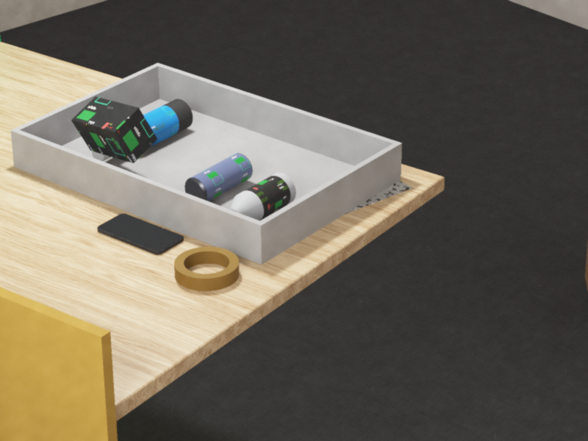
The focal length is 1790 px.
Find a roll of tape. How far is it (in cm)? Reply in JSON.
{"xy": [206, 278], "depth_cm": 292.2}
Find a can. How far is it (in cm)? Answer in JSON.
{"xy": [220, 177], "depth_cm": 319.3}
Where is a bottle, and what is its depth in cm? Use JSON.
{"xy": [265, 197], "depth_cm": 311.3}
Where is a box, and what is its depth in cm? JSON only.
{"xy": [114, 129], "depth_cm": 317.1}
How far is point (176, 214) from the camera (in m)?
3.099
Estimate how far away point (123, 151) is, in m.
3.201
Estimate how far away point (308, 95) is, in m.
5.906
